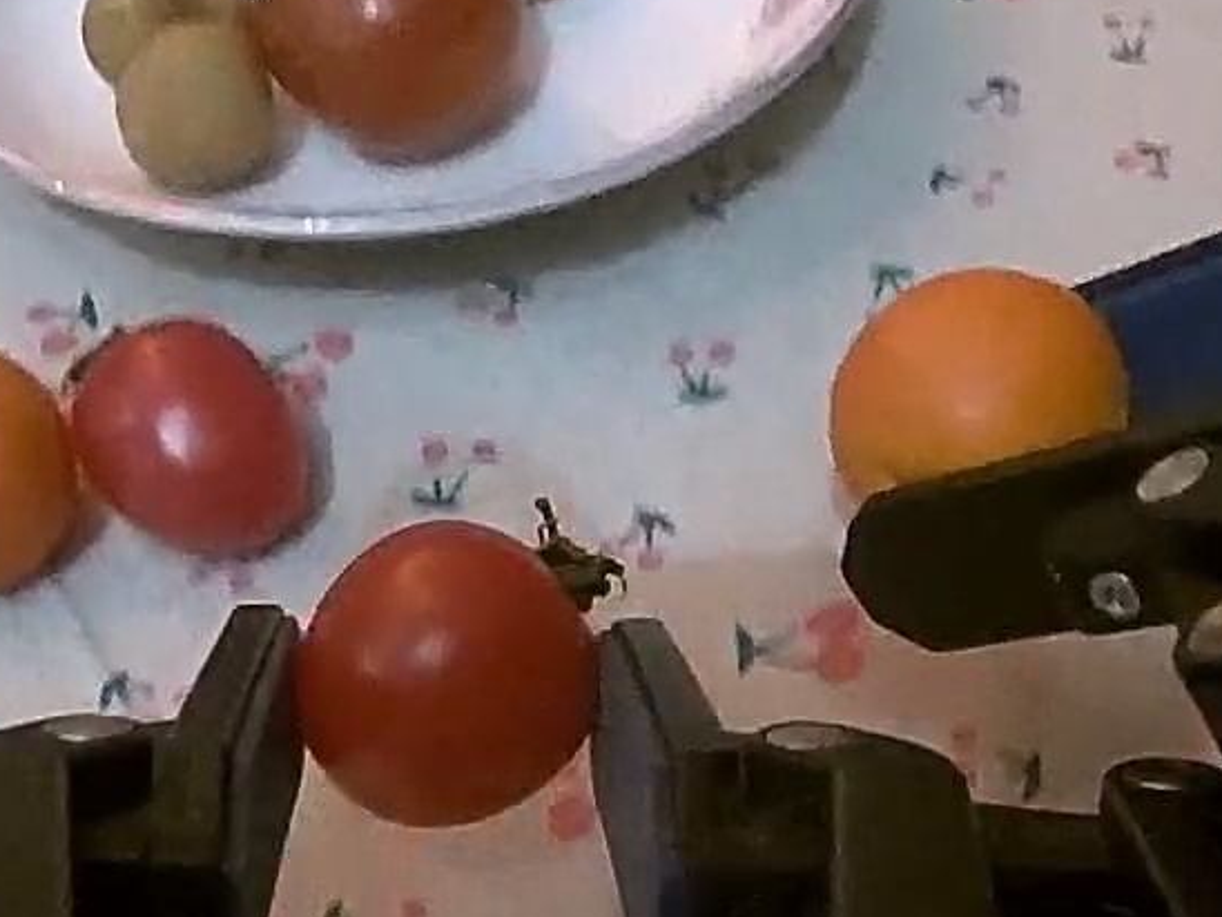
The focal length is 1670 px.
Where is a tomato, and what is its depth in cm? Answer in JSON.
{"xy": [447, 672], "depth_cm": 14.3}
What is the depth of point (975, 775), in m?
0.203
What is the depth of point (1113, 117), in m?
0.284
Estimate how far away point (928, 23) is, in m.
0.305
